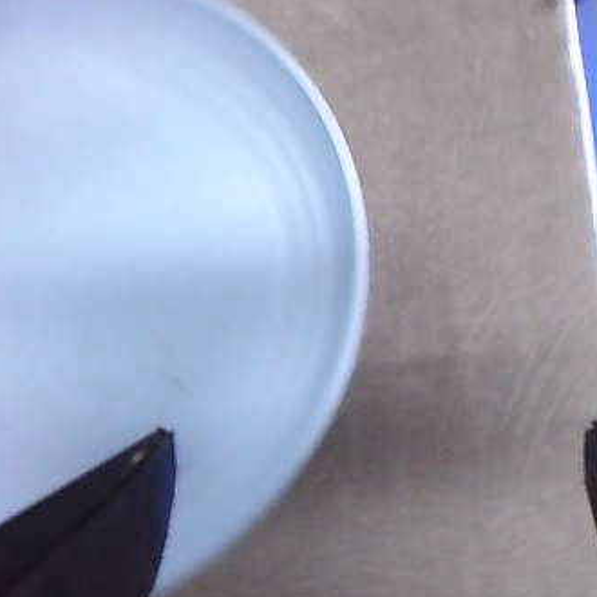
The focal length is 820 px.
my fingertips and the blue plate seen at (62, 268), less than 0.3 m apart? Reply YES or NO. YES
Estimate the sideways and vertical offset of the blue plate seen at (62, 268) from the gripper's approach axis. left 0.108 m, down 0.020 m
